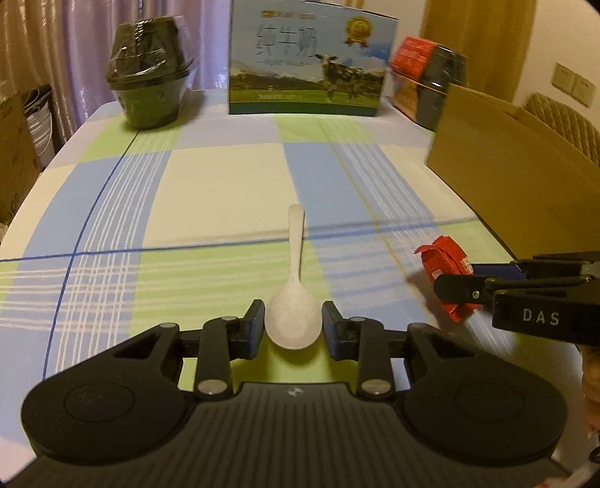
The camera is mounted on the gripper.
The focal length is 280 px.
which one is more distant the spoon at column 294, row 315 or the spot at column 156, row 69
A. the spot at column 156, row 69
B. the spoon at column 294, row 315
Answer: A
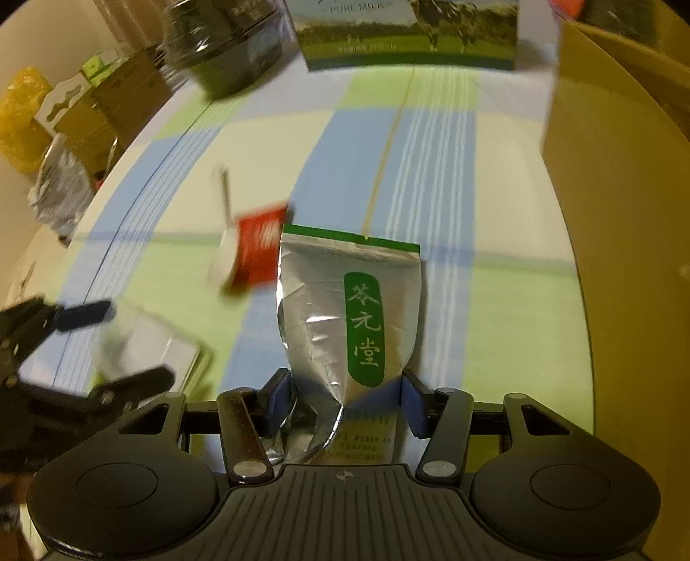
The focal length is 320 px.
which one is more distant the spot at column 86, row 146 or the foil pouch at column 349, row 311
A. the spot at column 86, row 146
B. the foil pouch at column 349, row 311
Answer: A
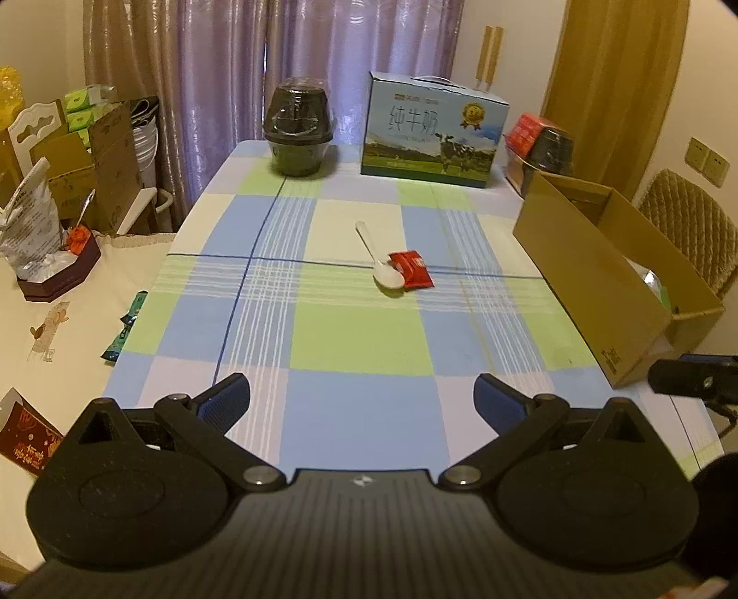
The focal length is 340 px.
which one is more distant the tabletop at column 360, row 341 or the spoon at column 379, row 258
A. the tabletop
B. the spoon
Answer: B
